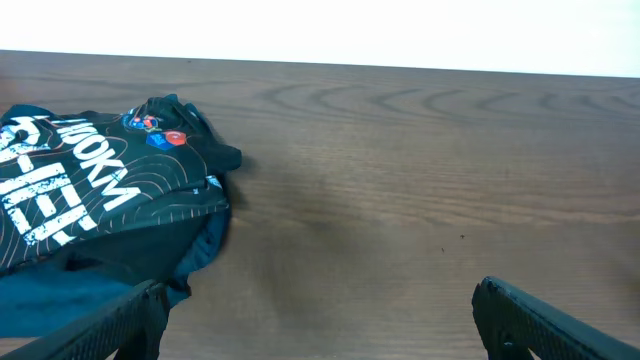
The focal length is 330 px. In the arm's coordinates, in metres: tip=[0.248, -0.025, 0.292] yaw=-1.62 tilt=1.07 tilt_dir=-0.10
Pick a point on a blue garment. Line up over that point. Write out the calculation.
Blue garment: pixel (60, 301)
Going straight down, the gripper lands: below the picture
Gap right in the picture ≈ -0.235 m
Gap up in the picture ≈ 0.056 m
Picture right, in the arm's axes = (cos(yaw), sin(yaw)) = (cos(-1.62), sin(-1.62)) = (-0.049, -0.999)
Picture up, in the arm's axes = (-sin(yaw), cos(yaw)) = (0.999, -0.049)
Move = gap right × picture right + gap up × picture up = -0.235 × (-0.049, -0.999) + 0.056 × (0.999, -0.049) = (0.067, 0.232) m
New position = tip + move = (0.248, -0.025) + (0.067, 0.232) = (0.315, 0.207) m
Distance to move = √(0.067² + 0.232²) = 0.241 m
Lined up before the move (within 0.02 m)? 0.241 ≥ 0.02, so no
